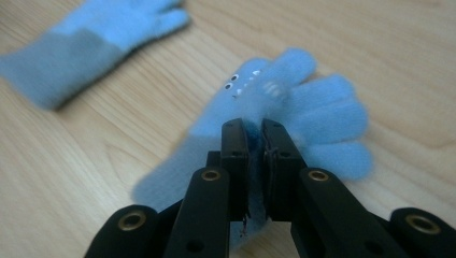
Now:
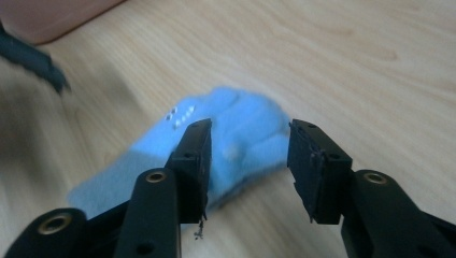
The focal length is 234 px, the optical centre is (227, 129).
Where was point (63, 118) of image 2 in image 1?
out of view
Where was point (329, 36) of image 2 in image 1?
out of view
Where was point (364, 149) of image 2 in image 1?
[247, 14]
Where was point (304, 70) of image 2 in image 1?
out of view
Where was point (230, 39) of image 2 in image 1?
out of view
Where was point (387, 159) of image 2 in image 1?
[266, 18]
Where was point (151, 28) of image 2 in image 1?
out of view
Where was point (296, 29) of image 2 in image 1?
out of view
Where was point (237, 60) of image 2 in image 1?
out of view
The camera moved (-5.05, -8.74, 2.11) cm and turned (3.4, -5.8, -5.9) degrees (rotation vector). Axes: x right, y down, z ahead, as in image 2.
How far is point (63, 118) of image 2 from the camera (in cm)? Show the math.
In image 1: out of view, so can't triangulate
Depth: about 19.8 cm
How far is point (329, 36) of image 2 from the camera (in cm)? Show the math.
In image 1: out of view, so can't triangulate
Depth: about 20.6 cm
